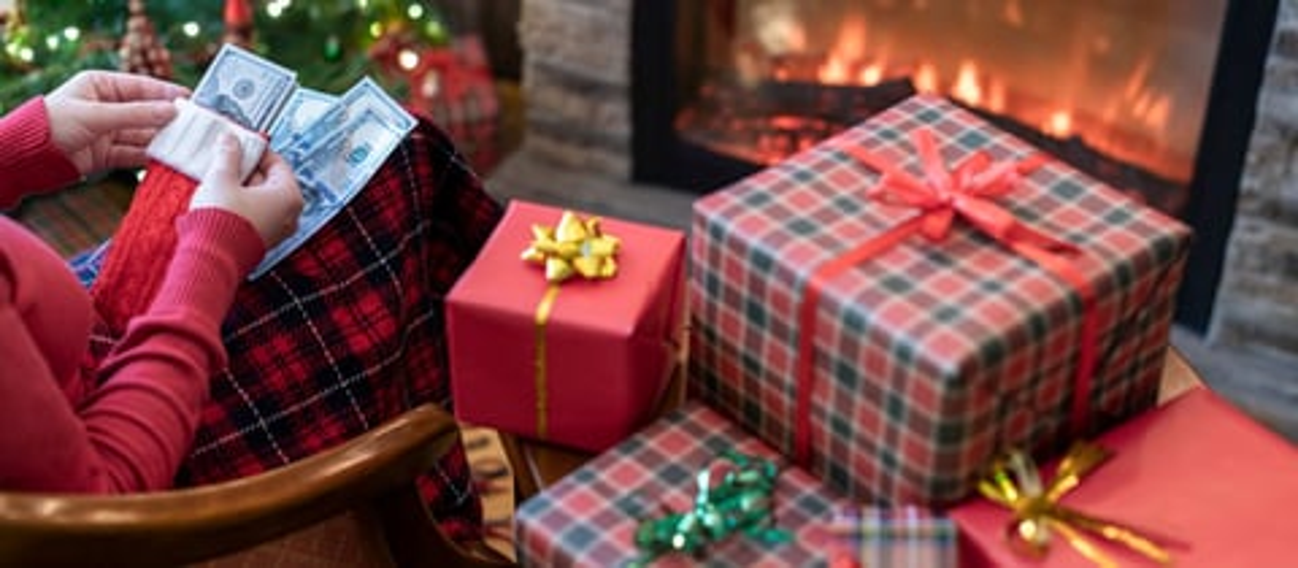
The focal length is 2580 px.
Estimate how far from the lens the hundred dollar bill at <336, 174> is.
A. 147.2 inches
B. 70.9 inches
B.
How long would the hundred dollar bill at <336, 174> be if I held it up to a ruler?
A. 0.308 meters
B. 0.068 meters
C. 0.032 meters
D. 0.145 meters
D.
